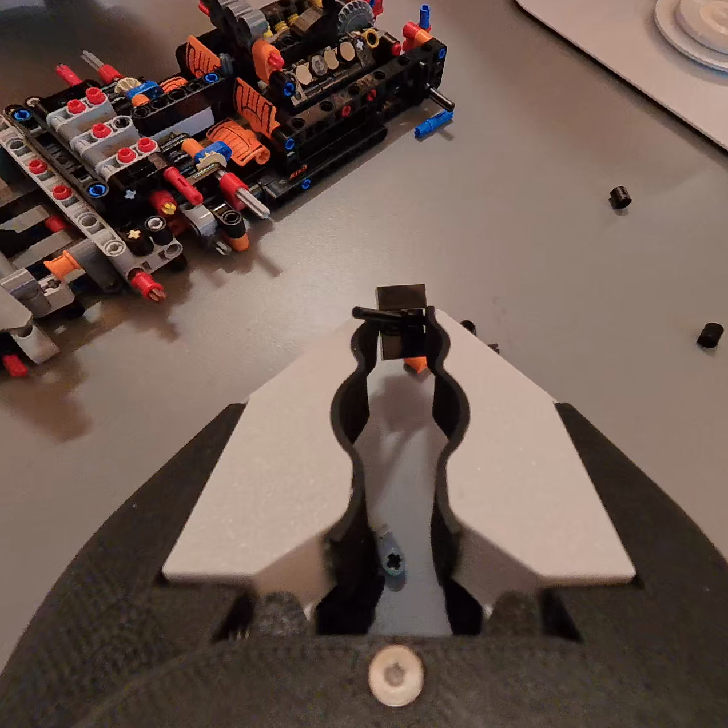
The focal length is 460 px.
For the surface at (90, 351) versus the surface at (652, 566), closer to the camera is the surface at (652, 566).
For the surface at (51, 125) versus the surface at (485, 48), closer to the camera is the surface at (51, 125).
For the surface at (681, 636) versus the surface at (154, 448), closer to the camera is the surface at (681, 636).
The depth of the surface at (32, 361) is 17.9 cm.
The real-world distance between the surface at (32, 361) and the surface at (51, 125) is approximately 8.7 cm.
